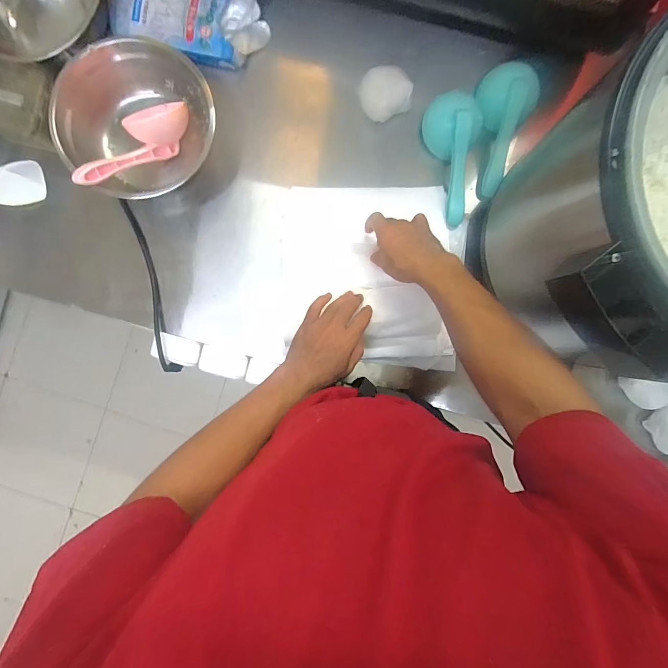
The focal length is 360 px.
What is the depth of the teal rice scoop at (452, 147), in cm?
58.1
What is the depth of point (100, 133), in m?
0.513
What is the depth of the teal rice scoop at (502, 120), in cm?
58.9
